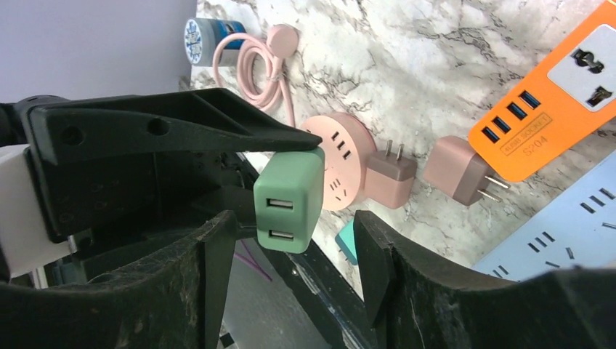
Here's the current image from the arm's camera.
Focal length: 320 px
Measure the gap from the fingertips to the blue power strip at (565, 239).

17.7 centimetres

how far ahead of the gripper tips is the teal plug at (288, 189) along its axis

0.5 centimetres

